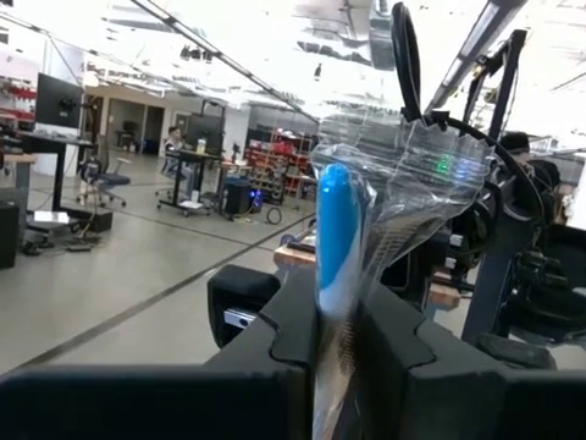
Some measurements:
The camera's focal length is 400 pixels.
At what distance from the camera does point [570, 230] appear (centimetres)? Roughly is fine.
260
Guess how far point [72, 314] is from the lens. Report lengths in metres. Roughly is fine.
2.53
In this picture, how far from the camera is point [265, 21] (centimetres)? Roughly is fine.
513
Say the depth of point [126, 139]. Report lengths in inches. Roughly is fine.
224
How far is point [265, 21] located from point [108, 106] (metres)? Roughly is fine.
2.49
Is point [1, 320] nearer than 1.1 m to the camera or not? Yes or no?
no
